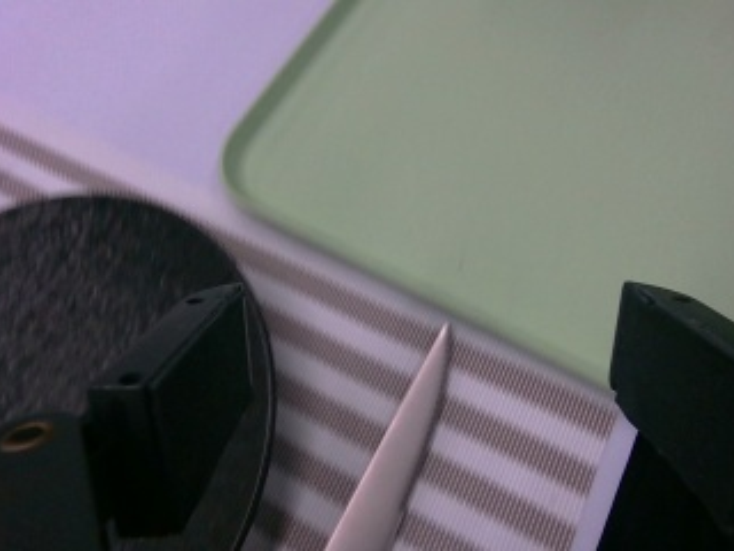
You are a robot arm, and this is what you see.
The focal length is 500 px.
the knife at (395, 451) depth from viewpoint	7.7 in
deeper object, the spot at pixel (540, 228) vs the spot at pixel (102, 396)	the spot at pixel (540, 228)
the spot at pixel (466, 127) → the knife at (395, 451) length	6.3 in
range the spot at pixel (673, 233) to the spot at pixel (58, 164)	12.6 in
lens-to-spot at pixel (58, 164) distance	11.3 in
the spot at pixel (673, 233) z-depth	8.4 in
